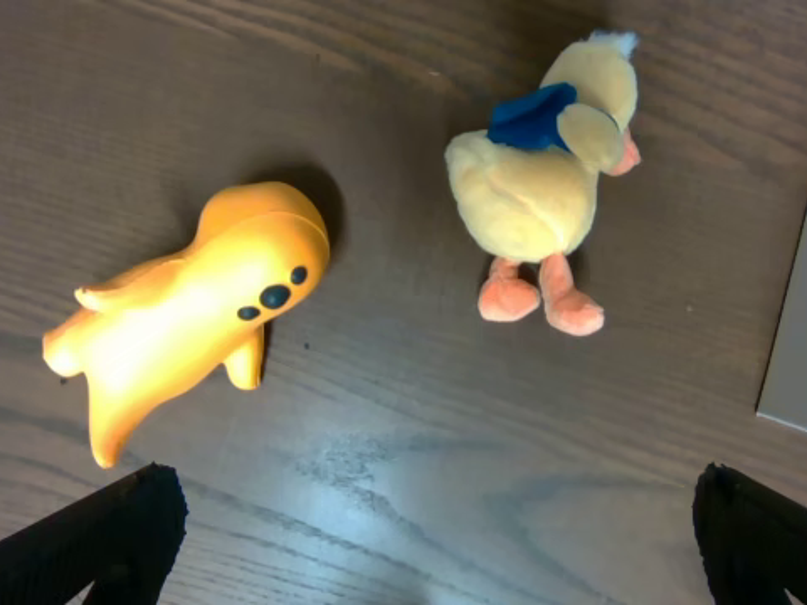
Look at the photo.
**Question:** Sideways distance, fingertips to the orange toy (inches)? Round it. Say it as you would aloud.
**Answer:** Five inches to the left

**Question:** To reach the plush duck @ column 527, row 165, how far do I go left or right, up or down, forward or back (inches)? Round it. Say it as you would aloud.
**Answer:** Two inches to the right, one inch up, seven inches forward

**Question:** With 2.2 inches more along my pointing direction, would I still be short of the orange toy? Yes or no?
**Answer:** Yes

